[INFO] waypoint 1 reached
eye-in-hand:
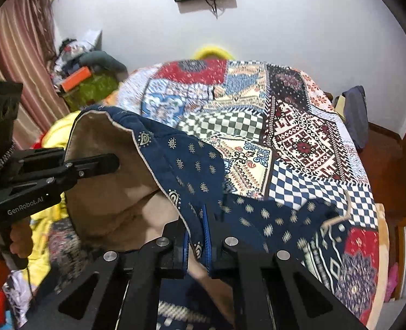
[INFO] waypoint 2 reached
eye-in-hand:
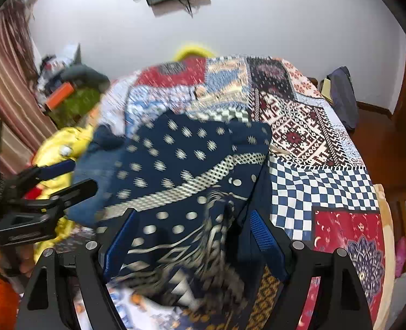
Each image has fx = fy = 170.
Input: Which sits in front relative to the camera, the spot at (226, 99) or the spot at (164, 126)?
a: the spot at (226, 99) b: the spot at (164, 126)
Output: b
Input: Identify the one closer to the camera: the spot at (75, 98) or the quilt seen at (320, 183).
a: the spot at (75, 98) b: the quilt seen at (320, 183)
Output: b
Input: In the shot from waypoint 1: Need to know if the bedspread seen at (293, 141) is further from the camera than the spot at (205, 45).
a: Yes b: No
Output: b
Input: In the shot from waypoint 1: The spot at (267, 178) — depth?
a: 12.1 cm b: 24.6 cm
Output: b
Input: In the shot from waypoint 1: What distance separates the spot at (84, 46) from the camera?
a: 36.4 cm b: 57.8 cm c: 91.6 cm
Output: c
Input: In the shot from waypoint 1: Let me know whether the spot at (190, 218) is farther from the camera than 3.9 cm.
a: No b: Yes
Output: b
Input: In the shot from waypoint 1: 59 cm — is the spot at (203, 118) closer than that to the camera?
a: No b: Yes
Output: b
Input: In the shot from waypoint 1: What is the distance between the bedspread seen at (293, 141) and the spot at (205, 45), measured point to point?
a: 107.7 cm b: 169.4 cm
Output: a
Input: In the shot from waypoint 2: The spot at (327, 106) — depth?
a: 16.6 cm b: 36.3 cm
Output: b
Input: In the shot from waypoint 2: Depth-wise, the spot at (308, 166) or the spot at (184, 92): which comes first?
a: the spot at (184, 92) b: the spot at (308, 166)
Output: b
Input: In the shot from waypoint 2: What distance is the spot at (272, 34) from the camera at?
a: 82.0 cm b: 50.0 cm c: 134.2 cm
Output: a
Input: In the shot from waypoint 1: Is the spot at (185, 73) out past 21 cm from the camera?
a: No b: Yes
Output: b
